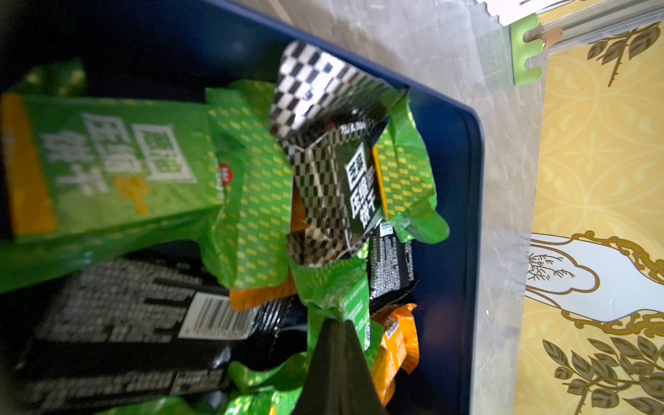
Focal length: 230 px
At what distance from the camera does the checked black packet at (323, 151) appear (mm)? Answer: 82 millimetres
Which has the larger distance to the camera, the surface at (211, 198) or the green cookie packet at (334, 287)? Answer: The green cookie packet at (334, 287)
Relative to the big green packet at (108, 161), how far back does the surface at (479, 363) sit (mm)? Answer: 252 millimetres
